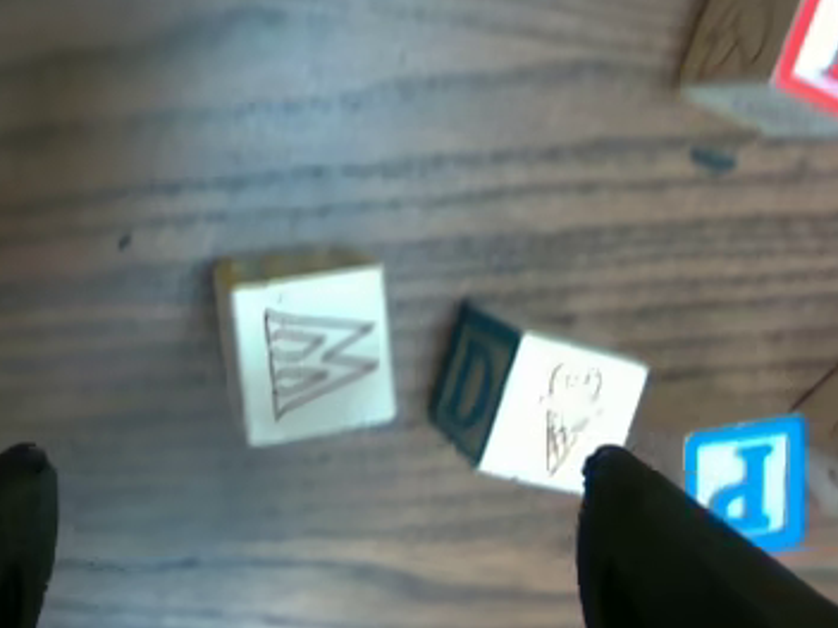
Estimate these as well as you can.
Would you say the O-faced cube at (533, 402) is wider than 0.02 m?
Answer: yep
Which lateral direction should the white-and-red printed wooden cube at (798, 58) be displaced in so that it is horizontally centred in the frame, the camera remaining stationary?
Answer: left
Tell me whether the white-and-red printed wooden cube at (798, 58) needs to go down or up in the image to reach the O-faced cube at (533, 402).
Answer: down
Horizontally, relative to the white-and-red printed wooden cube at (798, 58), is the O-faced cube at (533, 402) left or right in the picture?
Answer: left
